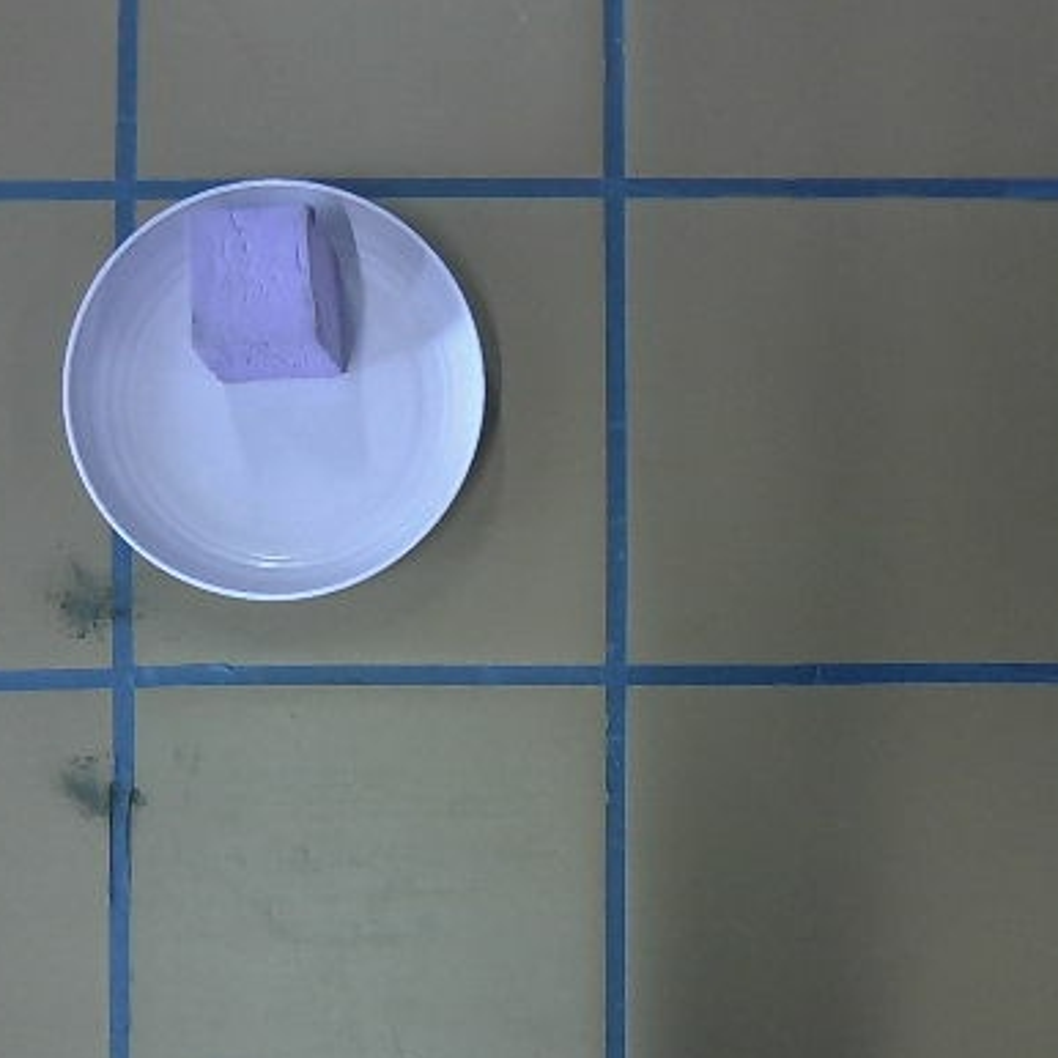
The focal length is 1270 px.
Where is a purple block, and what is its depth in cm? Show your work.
Position in the image: (267, 294)
Endpoints: (262, 207), (269, 377)
Apparent size = sqrt((269 - 262)^2 + (377 - 207)^2) = 170 px
Physical size ≈ 7.4 cm
Distance = focal length * physical size / apparent size = 1270 * 7.4 / 170 = 55.3 cm
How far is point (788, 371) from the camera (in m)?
0.62
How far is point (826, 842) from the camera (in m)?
0.62
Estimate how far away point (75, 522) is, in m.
0.62
